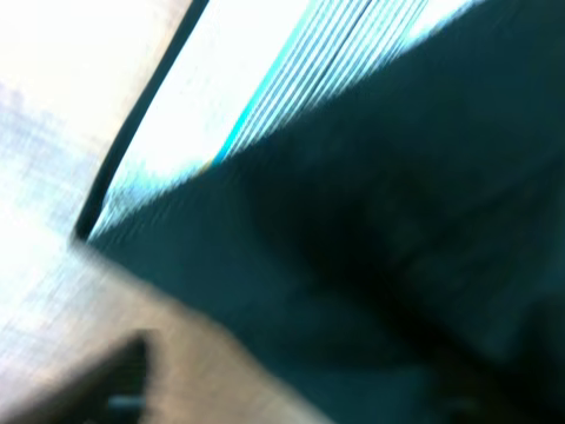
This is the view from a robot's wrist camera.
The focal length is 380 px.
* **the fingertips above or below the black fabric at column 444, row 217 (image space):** below
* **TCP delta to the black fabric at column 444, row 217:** right by 4.3 centimetres, up by 2.3 centimetres, forward by 2.8 centimetres
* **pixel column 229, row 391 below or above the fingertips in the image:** below
